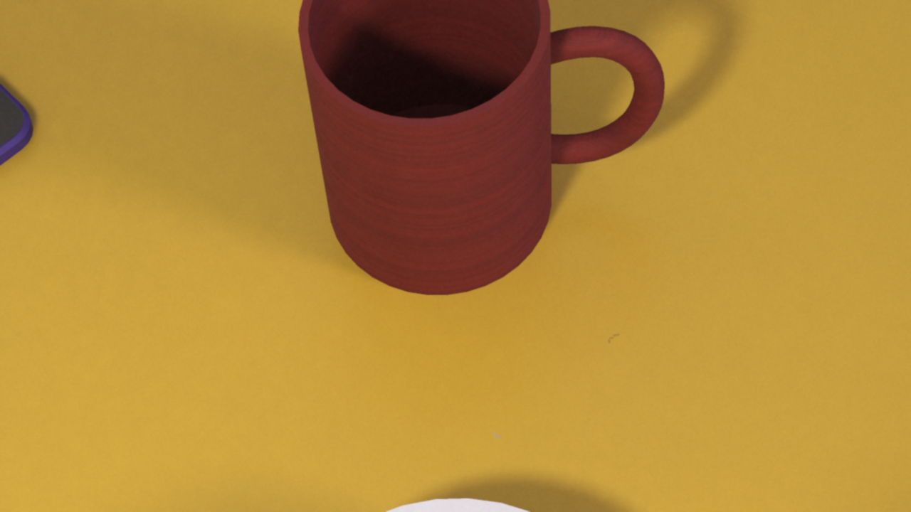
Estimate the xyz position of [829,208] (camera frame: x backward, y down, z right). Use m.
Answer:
(-0.787, -0.016, 0.127)

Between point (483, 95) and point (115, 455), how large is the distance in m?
0.176

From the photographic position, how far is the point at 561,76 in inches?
32.21

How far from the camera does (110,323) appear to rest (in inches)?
30.58

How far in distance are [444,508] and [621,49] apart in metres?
0.152

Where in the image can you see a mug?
(464, 166)

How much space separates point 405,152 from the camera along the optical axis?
69.9 centimetres

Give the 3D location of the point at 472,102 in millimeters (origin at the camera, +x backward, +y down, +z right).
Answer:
(-805, -53, 6)

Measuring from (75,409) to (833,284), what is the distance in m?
0.254

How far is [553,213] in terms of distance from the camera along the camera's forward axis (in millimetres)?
791

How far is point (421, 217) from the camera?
73.2 cm

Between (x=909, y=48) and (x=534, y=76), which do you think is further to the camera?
(x=909, y=48)

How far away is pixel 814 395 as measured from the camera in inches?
29.66

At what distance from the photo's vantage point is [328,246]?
78.8 cm

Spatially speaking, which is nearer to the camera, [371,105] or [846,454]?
[846,454]

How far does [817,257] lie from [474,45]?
0.135 m

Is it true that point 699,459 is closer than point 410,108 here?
Yes

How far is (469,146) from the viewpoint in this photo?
70.0 centimetres
